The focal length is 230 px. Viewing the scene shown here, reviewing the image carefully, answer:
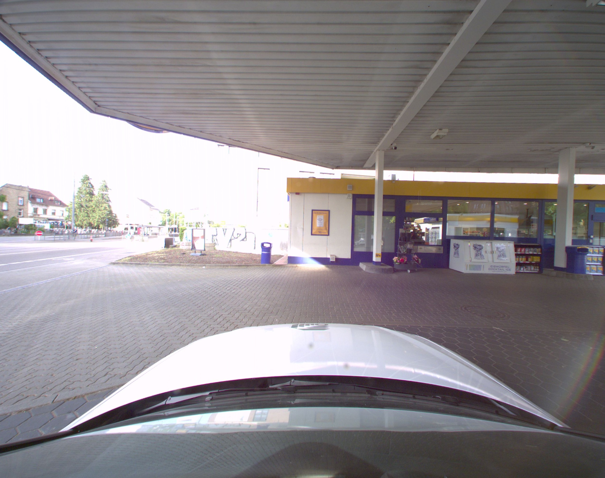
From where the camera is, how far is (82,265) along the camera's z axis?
37.1ft

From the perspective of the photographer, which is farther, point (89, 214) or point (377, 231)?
point (89, 214)

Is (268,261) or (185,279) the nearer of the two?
(185,279)

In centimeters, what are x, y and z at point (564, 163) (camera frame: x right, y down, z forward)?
(940, -267, 825)

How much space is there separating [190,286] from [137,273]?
3863 mm

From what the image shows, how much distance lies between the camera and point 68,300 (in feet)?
17.5

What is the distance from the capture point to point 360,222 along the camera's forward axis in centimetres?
939

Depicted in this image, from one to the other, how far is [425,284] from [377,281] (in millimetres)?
1317

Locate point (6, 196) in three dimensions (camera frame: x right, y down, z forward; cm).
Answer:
(-7582, -1038, 5723)

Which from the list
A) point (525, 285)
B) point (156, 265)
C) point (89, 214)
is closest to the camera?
point (525, 285)

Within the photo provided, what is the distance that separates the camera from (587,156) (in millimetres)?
8951

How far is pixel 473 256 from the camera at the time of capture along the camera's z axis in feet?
27.0

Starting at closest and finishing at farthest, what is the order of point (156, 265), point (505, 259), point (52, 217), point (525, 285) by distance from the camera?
1. point (525, 285)
2. point (505, 259)
3. point (156, 265)
4. point (52, 217)

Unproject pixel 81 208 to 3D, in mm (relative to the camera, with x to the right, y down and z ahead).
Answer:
(-61801, -7897, 62095)

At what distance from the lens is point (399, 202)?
30.4 feet

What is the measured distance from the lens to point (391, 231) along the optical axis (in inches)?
368

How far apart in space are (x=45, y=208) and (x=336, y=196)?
9601 centimetres

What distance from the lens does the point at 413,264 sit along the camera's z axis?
8148 millimetres

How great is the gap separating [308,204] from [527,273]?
856cm

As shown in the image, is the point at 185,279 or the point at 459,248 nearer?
the point at 185,279

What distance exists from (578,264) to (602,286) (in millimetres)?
1292

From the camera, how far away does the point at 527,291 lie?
602 centimetres

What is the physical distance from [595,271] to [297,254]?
11357 millimetres
